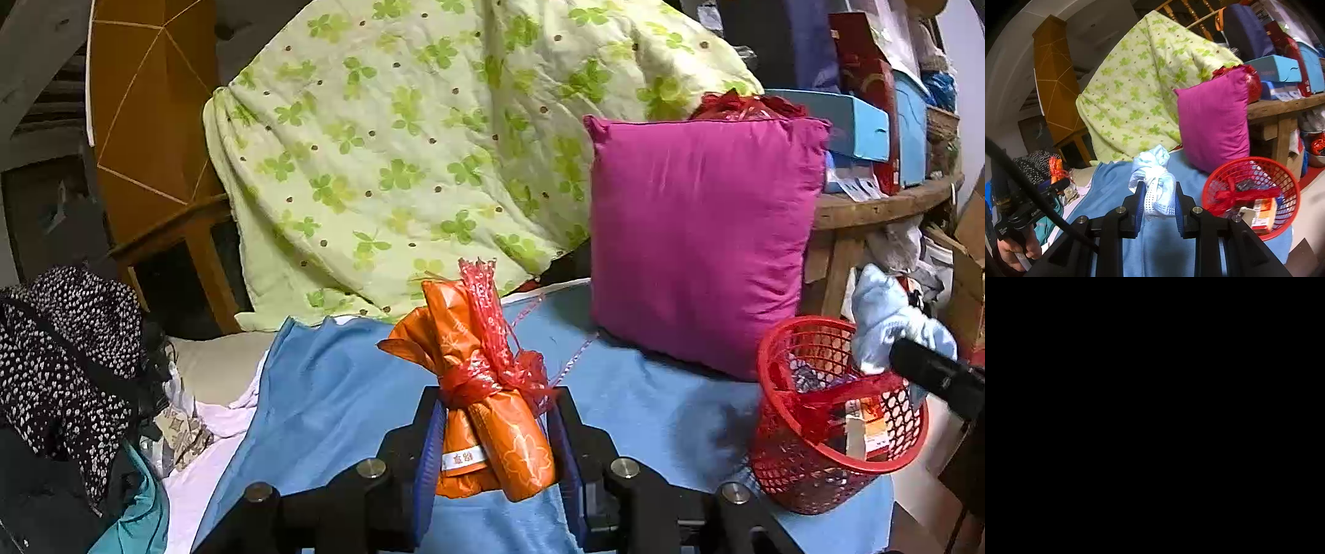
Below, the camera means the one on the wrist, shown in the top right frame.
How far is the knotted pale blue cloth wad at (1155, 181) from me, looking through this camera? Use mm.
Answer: 115 mm.
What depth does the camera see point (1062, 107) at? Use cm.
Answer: 99.0 cm.
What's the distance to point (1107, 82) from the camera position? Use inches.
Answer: 42.9 in.
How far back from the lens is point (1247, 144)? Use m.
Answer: 0.328 m.
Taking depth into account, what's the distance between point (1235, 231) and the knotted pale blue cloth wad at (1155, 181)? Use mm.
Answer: 79 mm.
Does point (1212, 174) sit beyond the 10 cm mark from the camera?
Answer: Yep.
